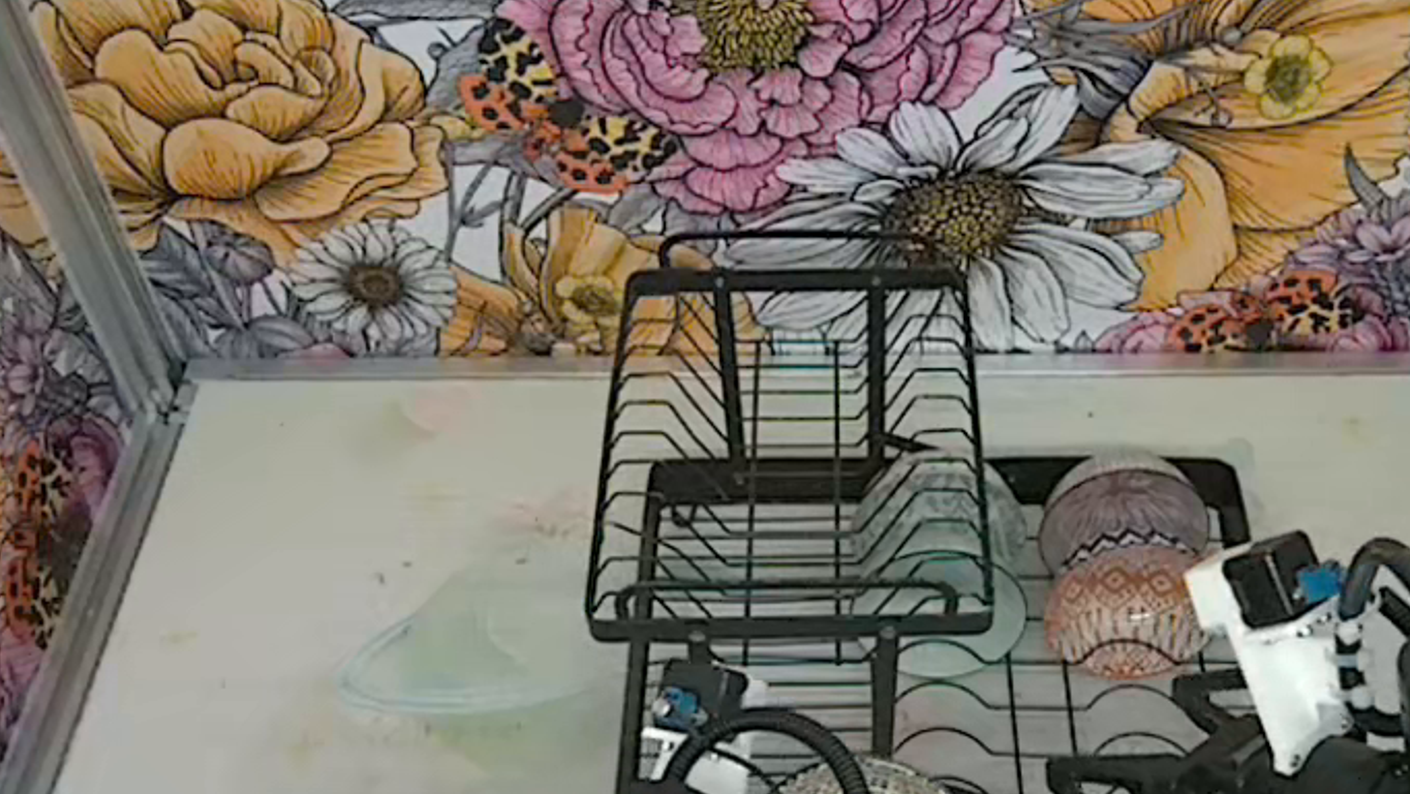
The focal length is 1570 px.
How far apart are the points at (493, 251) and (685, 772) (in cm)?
65.6
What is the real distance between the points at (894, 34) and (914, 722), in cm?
45.9
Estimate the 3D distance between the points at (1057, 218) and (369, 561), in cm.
56.2
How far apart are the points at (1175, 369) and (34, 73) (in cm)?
86.5
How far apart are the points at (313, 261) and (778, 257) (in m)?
0.36
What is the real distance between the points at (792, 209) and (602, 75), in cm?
17.3
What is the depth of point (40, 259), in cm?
111.7
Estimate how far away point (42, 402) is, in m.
1.11
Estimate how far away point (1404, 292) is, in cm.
123.6
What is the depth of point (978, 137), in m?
1.12
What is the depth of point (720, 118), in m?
1.10
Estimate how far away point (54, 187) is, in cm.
110.3
